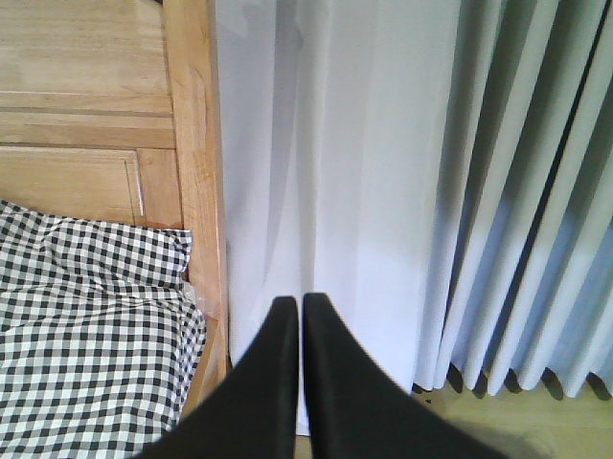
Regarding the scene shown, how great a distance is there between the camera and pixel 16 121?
0.75 meters

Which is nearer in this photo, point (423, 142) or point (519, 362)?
point (423, 142)

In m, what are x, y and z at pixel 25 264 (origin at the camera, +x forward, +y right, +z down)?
(0.731, -0.411, 0.084)

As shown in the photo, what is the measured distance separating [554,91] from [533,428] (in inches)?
33.05

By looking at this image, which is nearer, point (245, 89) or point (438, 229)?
point (245, 89)

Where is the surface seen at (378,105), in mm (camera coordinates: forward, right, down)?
(835, 147, -183)

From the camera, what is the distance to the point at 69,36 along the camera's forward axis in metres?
0.69

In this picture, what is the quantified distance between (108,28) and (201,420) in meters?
0.73

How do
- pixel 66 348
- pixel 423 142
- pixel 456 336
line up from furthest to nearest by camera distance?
pixel 456 336 → pixel 423 142 → pixel 66 348

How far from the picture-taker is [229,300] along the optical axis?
96.6cm

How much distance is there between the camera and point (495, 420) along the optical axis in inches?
48.03

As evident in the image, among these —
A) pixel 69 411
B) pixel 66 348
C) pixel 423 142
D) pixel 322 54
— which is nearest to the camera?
pixel 69 411

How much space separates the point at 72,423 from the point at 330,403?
1.989 feet

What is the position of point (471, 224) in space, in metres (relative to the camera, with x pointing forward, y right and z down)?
(1.024, 0.379, 0.031)

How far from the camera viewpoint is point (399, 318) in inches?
38.53

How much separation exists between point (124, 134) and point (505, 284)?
87.7 centimetres

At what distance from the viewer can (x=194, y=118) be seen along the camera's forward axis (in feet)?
2.40

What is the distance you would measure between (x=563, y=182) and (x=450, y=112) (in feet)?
0.91

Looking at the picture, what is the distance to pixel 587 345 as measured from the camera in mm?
1185

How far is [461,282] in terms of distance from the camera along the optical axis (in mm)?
1089

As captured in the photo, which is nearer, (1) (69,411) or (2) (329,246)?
(1) (69,411)

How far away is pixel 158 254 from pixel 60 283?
0.497 feet

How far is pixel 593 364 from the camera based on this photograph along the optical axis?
1.29m
